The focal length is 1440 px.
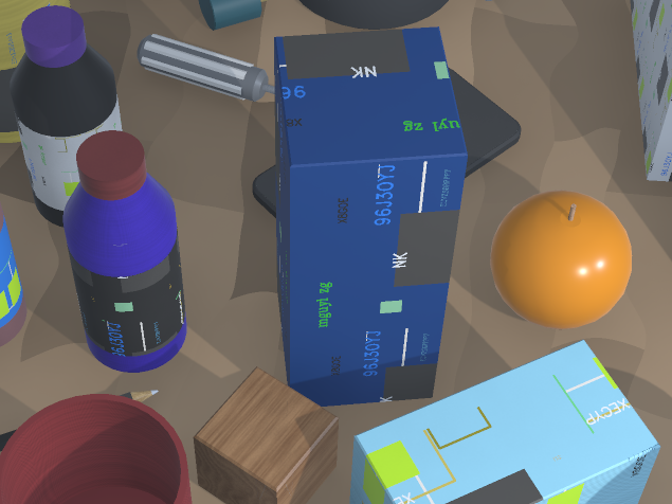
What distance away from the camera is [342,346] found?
674 mm

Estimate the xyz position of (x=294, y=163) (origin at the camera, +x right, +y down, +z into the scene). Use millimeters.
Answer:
(-16, -35, 569)

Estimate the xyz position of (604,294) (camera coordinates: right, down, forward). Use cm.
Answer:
(13.2, 2.1, 70.8)

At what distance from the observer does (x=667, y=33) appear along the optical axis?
779 mm

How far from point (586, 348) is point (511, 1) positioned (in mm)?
316

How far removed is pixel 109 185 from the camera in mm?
626

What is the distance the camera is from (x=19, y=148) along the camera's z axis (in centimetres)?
81.4

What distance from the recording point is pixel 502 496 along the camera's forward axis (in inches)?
23.90

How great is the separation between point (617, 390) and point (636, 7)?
321 millimetres

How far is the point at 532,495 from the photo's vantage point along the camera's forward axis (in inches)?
23.93

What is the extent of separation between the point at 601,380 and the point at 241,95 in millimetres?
296

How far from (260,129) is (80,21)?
6.19 inches

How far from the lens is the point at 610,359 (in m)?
0.737

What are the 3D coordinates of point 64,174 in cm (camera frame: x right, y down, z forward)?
(-14.1, -4.0, 74.4)

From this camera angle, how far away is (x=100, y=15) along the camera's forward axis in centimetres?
88.2

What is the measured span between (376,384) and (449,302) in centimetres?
7.6

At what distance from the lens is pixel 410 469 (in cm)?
61.4
